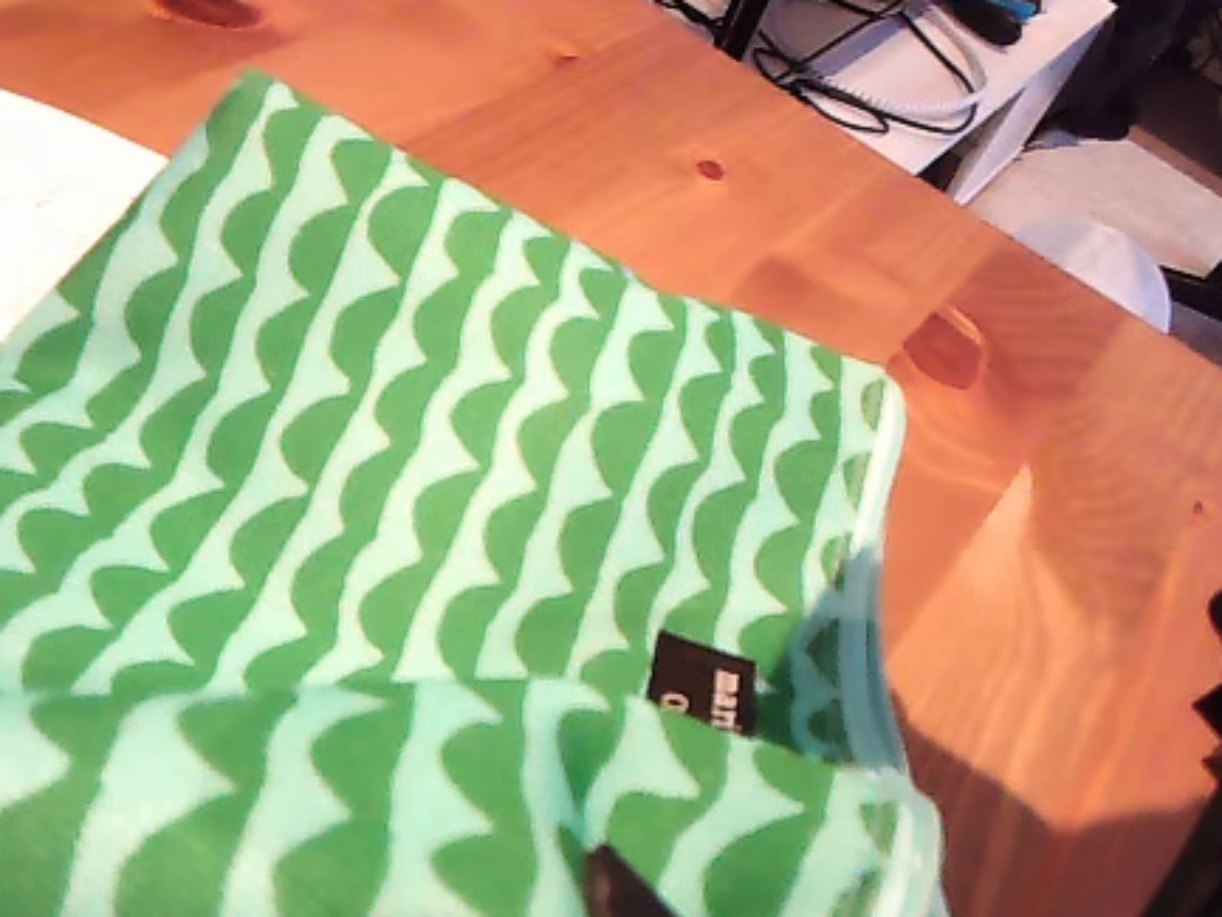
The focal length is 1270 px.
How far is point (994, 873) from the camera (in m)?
0.249
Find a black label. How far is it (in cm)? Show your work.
Location: (701, 681)
Edge pixels: (654, 667), (756, 701)
Size in the image = √((756 - 654)² + (701 - 667)²) = 108 px
Real size ≈ 1.9 cm
Distance from the camera = focal length × real size / size in the image = 1270 × 1.9 / 108 = 22.3 cm
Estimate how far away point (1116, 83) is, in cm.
240.5
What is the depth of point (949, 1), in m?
1.588
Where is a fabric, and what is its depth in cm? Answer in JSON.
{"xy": [204, 630], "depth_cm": 19.6}
